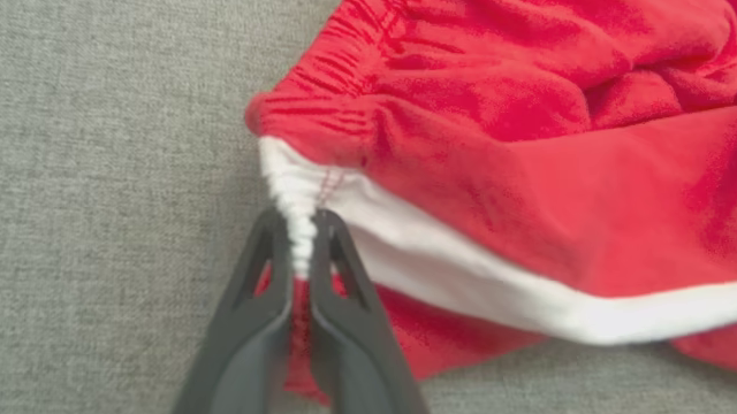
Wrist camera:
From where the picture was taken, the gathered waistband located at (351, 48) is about 15.4 cm away.
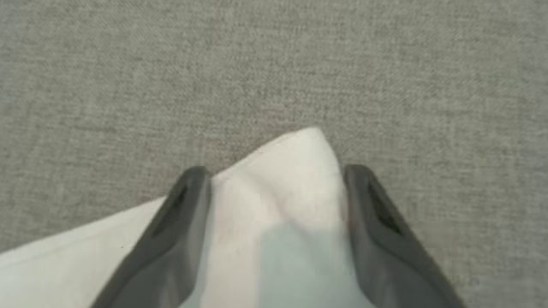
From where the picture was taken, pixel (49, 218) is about 10.1 cm away.
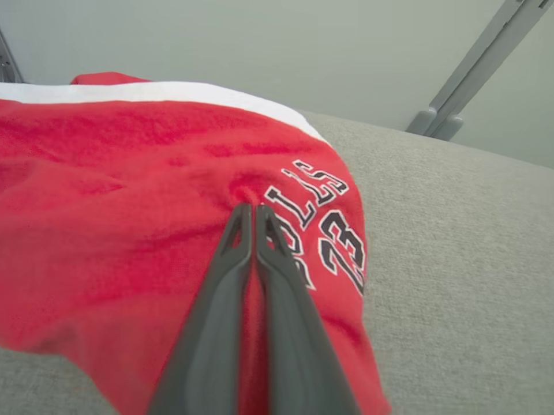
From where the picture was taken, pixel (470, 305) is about 19.0 cm away.
